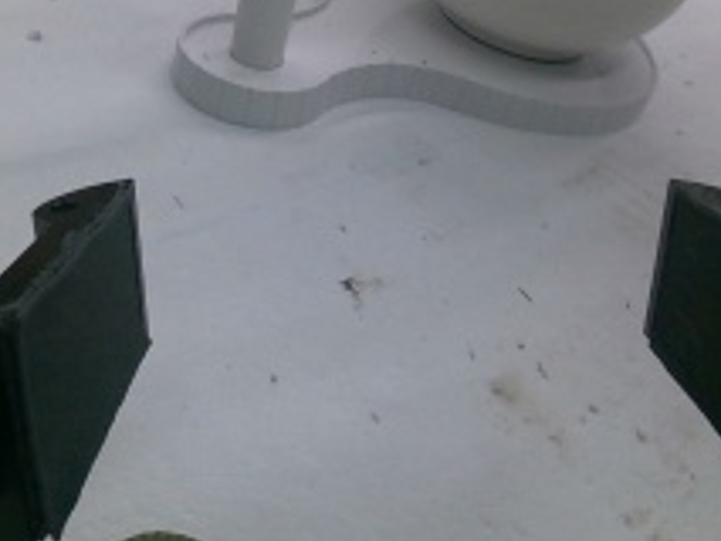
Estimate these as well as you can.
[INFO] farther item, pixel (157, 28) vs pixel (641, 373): pixel (157, 28)
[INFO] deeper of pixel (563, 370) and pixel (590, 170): pixel (590, 170)
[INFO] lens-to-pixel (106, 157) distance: 22.5 centimeters
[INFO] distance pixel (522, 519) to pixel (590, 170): 16.7 centimeters
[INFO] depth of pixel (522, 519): 17.5 centimeters
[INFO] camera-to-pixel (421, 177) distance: 26.2 centimeters
